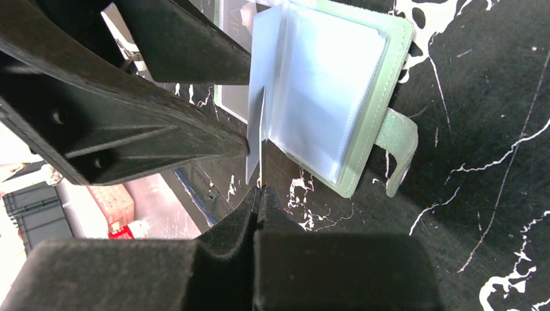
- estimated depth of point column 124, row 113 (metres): 0.119
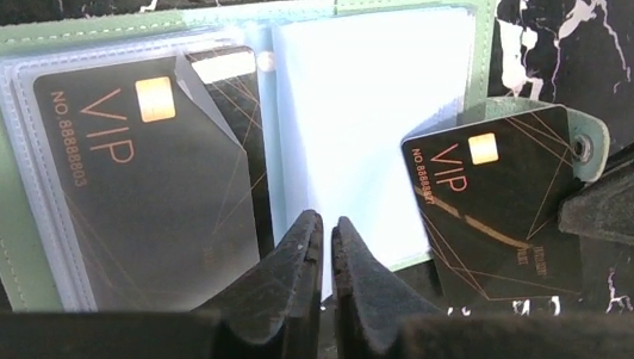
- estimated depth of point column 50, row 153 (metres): 0.136
